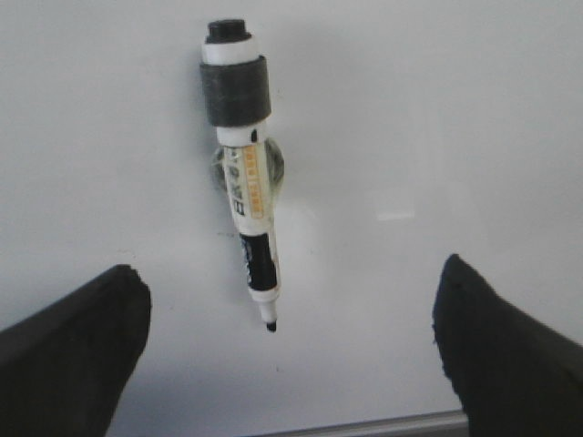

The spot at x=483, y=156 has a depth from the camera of 21.0 cm.
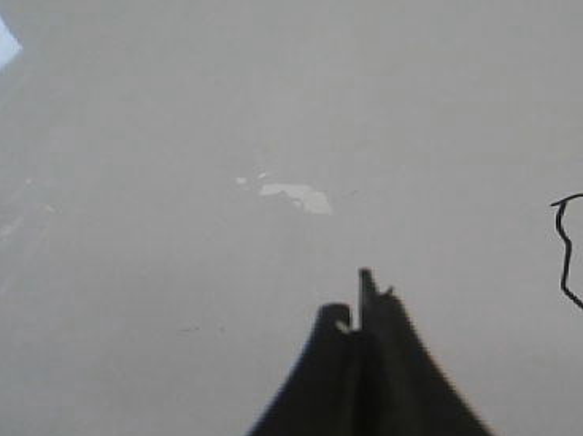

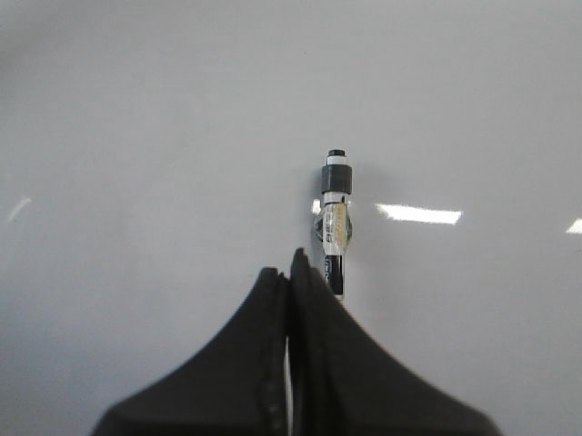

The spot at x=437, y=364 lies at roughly 35.1 cm from the camera.
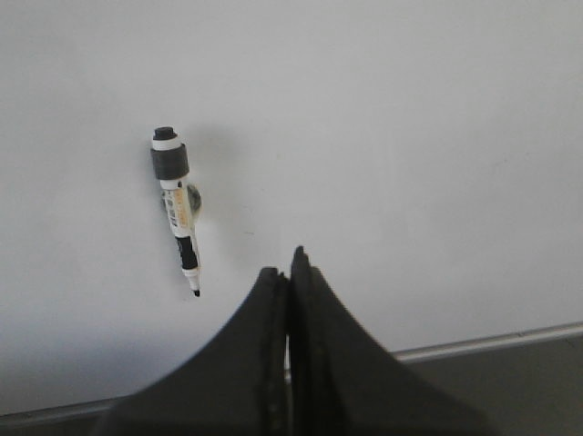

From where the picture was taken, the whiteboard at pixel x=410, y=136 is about 35.7 cm away.
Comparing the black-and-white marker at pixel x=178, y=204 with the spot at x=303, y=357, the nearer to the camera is the spot at x=303, y=357.
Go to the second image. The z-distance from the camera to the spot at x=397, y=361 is 9.4 cm.
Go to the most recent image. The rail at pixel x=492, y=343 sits 46.6 cm from the camera.
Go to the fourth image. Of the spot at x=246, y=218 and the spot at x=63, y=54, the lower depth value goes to the spot at x=63, y=54.
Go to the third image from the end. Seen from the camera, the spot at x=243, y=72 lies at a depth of 53.0 cm.
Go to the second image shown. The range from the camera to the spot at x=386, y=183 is 47.1 cm.
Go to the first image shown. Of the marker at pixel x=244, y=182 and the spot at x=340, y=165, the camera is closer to the marker at pixel x=244, y=182.
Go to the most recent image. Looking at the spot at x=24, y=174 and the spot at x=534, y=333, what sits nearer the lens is the spot at x=24, y=174.
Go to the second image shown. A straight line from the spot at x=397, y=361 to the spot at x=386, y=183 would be 38.1 cm long.
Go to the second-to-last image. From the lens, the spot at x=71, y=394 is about 34.1 cm away.
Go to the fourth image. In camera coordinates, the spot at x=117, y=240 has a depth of 35.6 cm.
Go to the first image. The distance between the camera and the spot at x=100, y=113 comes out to 18.2 cm.
